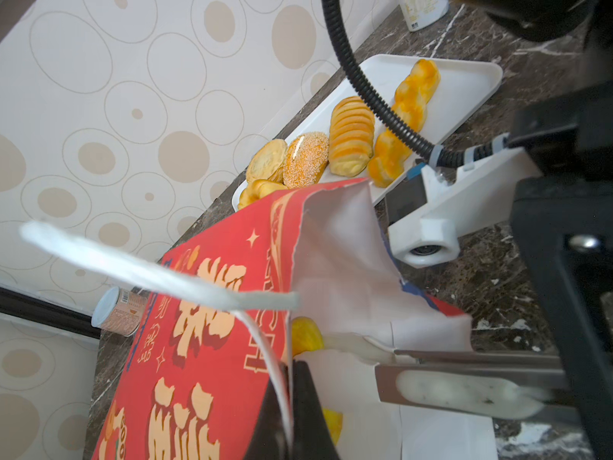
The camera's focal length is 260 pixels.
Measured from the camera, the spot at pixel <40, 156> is 17 inches away.
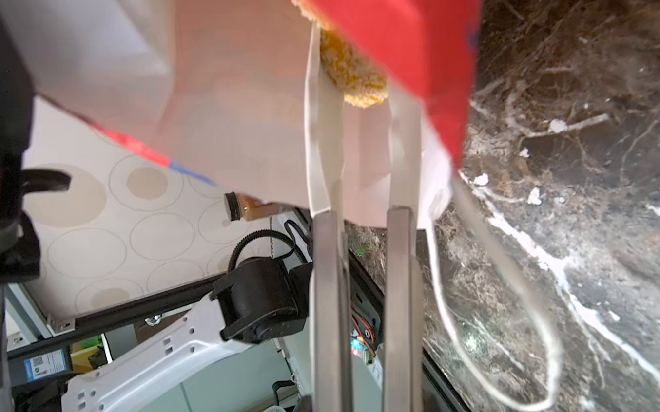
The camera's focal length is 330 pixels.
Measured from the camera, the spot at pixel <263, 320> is 14 inches away.
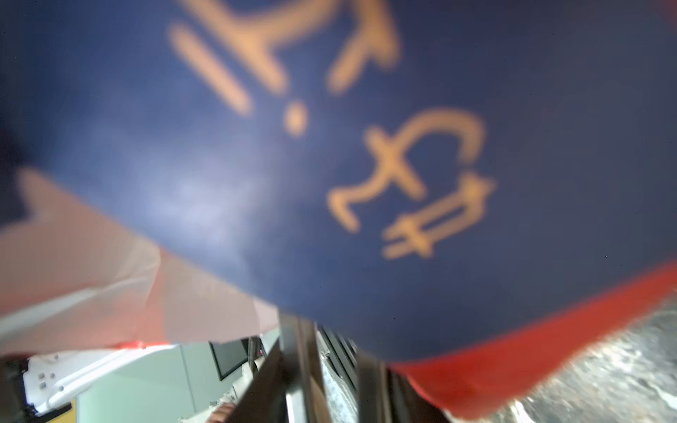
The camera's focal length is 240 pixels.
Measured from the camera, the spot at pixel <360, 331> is 2 inches away.
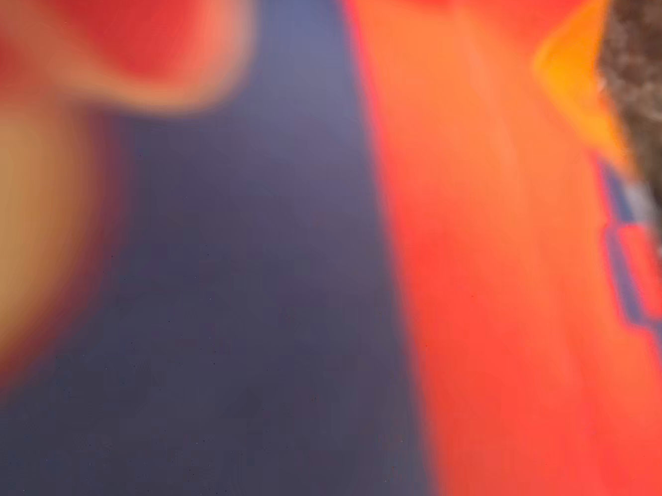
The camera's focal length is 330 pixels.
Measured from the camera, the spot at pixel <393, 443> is 2 inches away.
